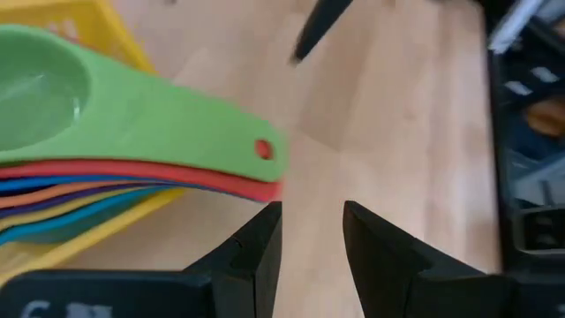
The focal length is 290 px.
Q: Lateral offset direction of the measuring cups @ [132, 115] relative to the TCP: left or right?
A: Looks like left.
